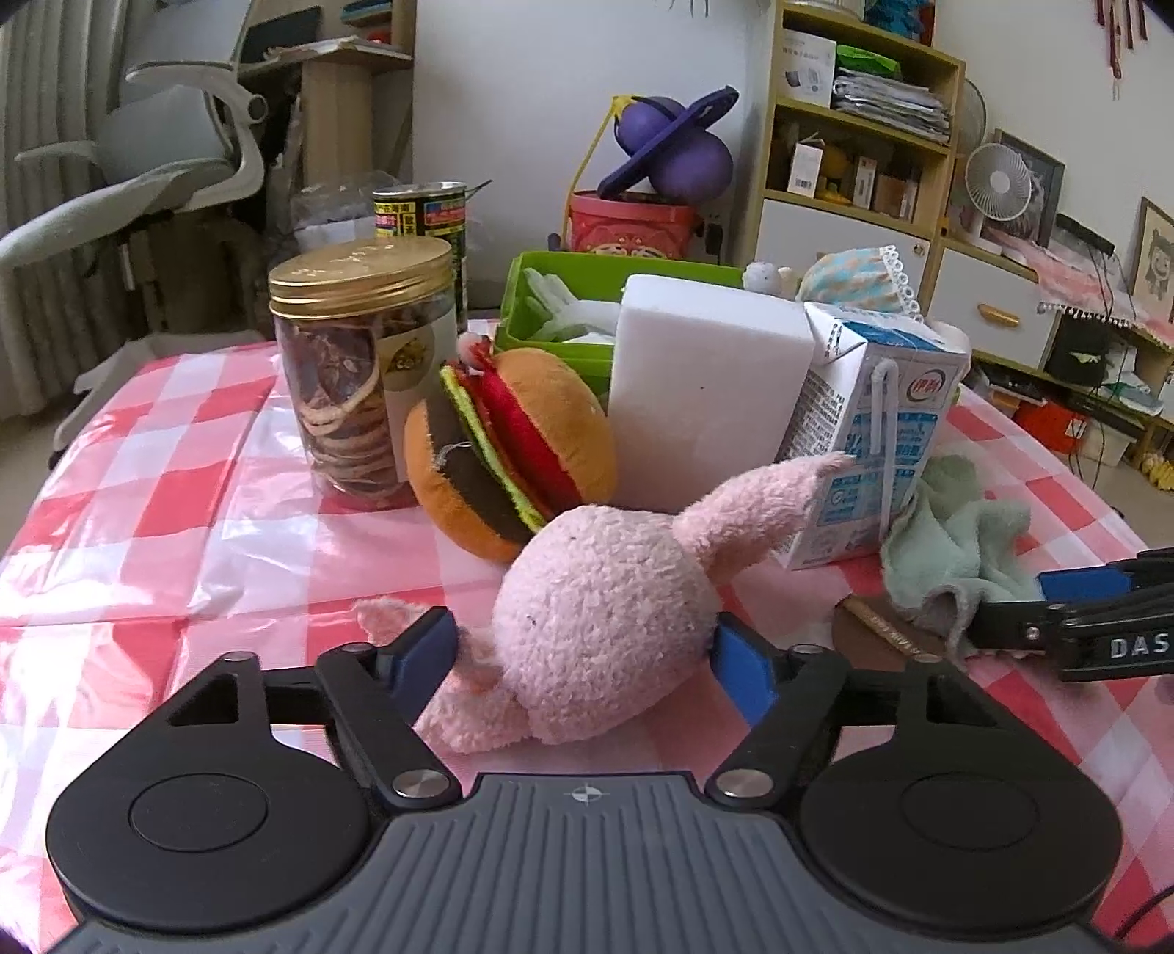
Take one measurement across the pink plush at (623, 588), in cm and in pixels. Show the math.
Real span ~ 5.2 cm
Endpoints: (544, 527), (706, 652)
Apparent span = sqrt((706 - 544)**2 + (652 - 527)**2) = 205 px
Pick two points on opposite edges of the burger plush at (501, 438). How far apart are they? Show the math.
Real span ~ 7.0 cm
Endpoints: (415, 492), (587, 387)
Apparent span = sqrt((587 - 415)**2 + (492 - 387)**2) = 202 px
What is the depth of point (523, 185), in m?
1.154
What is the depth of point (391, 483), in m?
0.237
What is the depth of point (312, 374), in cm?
20.3
